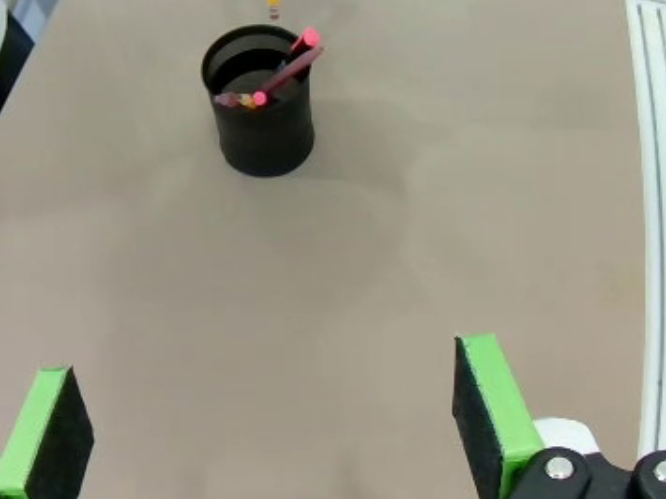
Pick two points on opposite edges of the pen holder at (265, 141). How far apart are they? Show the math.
Real size ≈ 12.5 cm
Opposite edges: (243, 27), (282, 174)
Apparent size = √((282 − 243)² + (174 − 27)²) = 152 px
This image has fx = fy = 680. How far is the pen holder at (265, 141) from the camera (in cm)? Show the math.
Distance = focal length × real size ÷ apparent size = 680 × 12.5 ÷ 152 = 55.9 cm
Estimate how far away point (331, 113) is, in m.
0.600
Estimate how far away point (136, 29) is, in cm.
67.2
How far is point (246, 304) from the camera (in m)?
0.521
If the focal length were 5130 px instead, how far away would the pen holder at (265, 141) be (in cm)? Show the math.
Distance = focal length × real size ÷ apparent size = 5130 × 12.5 ÷ 152 = 421.9 cm
